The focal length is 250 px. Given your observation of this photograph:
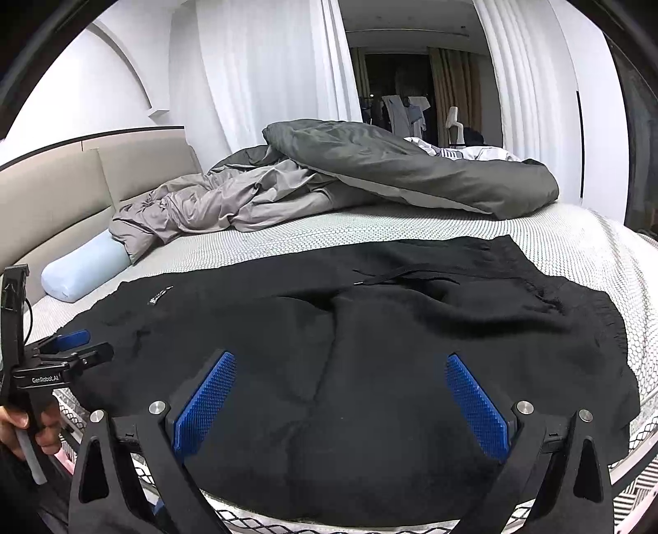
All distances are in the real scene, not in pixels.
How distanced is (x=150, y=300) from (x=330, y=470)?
471 millimetres

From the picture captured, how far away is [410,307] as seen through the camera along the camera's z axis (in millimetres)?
204

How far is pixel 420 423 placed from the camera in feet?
0.437

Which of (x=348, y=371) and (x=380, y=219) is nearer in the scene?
(x=348, y=371)

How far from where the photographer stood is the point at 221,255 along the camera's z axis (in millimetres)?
641

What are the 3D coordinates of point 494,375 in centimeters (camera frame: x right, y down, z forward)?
(10.5, 6.3, 13.8)

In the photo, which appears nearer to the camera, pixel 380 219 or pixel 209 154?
pixel 380 219

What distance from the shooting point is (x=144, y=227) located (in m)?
0.759

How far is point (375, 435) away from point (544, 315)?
6.08 inches

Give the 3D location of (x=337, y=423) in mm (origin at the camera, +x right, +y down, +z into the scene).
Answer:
(0, 92, 146)

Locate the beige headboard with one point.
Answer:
[82,180]

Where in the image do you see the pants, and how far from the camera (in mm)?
(370,369), 169 mm

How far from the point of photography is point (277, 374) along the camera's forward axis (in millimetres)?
192

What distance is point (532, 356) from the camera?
135 mm

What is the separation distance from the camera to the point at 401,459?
0.118m

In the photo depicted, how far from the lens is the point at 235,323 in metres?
0.238

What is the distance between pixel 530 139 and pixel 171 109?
9.993 feet

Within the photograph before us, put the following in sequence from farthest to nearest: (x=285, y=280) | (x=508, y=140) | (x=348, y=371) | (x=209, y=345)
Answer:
(x=508, y=140), (x=285, y=280), (x=209, y=345), (x=348, y=371)

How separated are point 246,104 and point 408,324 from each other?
83.65 inches
